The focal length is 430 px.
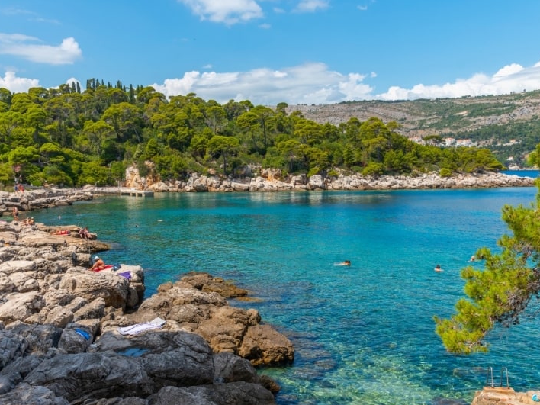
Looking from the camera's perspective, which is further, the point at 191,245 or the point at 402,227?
the point at 402,227

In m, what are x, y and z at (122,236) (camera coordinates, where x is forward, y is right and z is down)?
(38.63, -13.31, 3.06)

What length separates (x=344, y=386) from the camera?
12569 millimetres

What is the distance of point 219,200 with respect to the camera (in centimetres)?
7471

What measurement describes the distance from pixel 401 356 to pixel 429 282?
9.88 m

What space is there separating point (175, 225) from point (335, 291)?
1063 inches

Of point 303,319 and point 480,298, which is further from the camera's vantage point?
point 303,319

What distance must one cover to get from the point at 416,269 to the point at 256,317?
1393cm

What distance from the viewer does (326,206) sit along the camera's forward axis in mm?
63877

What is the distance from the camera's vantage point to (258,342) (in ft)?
47.1

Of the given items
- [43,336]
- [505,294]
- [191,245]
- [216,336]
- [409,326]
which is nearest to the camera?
[505,294]

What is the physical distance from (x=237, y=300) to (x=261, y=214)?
34.3m

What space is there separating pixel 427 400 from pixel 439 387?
94 centimetres

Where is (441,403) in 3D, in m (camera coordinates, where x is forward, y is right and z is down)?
(11.66, 4.71, 5.51)

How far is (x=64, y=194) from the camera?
7353 centimetres

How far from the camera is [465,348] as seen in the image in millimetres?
8066

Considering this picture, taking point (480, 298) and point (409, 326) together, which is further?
point (409, 326)

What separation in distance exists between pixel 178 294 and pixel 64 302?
13.9 feet

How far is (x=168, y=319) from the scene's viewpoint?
15.4m

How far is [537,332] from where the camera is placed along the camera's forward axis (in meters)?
16.4

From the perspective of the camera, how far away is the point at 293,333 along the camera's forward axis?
1653 cm

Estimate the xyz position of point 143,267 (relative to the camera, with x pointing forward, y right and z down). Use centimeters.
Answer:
(2703, -798, 412)

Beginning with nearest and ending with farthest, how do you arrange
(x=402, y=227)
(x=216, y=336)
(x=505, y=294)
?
(x=505, y=294) → (x=216, y=336) → (x=402, y=227)
